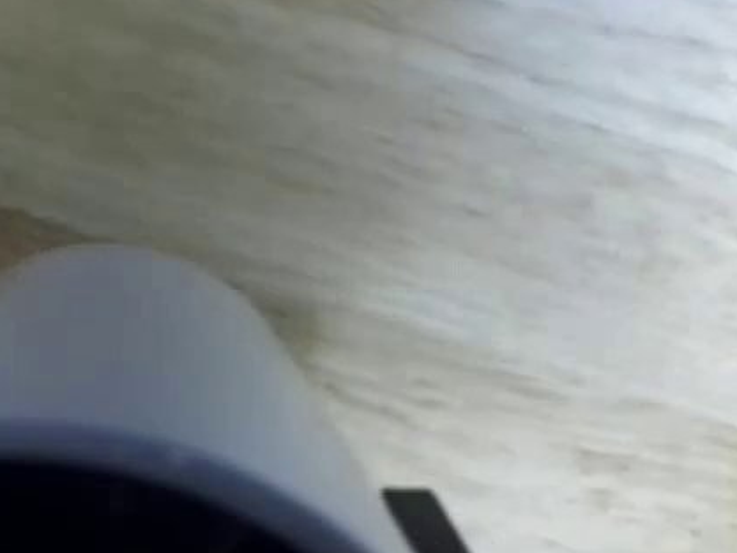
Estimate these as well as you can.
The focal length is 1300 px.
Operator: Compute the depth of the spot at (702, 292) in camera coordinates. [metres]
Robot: Depth: 0.252 metres.
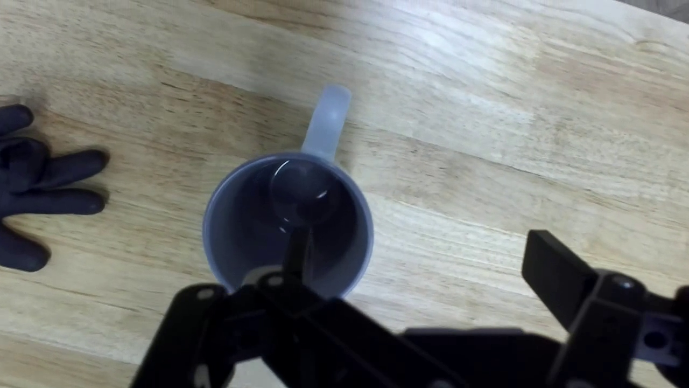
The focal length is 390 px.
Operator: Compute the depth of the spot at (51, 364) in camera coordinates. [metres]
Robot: Depth: 0.347 metres.
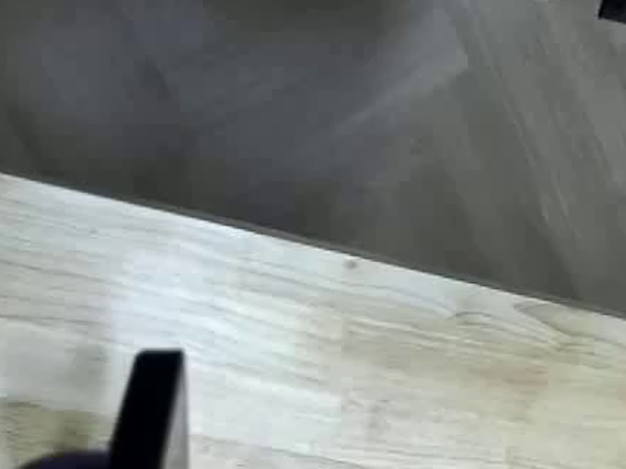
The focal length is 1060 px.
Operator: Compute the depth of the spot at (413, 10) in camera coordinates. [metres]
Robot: Depth: 1.359 metres.
